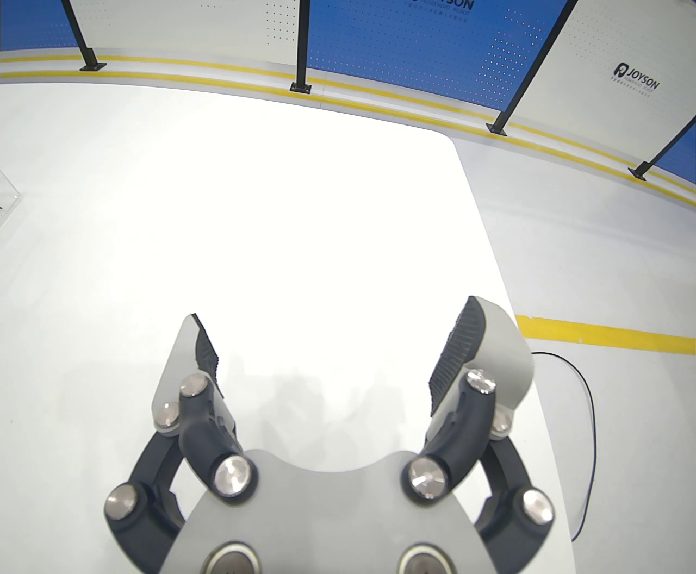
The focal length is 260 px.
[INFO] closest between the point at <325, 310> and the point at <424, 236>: point at <325, 310>
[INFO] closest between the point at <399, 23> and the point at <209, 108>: point at <209, 108>
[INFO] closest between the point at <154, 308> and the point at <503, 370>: point at <503, 370>
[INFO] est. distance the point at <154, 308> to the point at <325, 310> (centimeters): 13.3
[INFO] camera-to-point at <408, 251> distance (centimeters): 27.0
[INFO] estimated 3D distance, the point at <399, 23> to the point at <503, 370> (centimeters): 185.7
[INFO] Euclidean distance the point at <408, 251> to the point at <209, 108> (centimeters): 35.6
